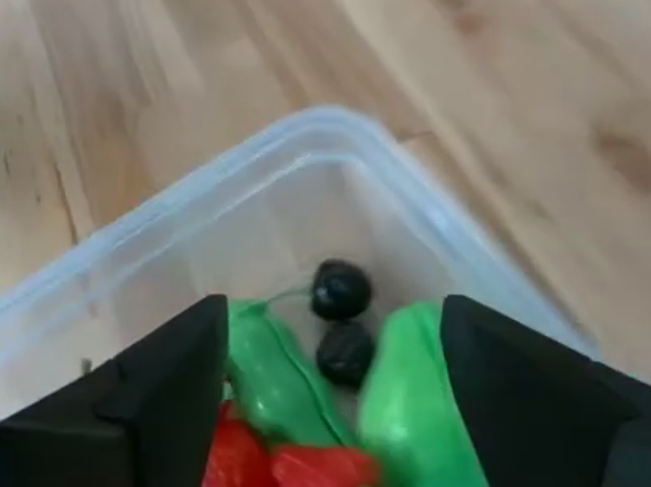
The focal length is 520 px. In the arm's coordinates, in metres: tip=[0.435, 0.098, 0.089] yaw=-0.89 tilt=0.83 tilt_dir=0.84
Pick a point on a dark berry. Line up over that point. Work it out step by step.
Dark berry: at (343, 288)
Spot straight below the gripper: (365, 378)
Error right in the image ≈ -0.007 m
Error up in the image ≈ 0.036 m
Image right, in the arm's axes = (cos(yaw), sin(yaw)) = (cos(-0.89), sin(-0.89)) = (0.629, -0.777)
Image up, in the arm's axes = (-sin(yaw), cos(yaw)) = (0.777, 0.629)
Move = error right × image right + error up × image up = -0.007 × (0.629, -0.777) + 0.036 × (0.777, 0.629) = (0.024, 0.028) m
Goal = tip + move = (0.435, 0.098) + (0.024, 0.028) = (0.459, 0.126) m
Distance to move = √(0.024² + 0.028²) = 0.037 m
Already lined up (within 0.02 m)? 0.037 ≥ 0.02, so no
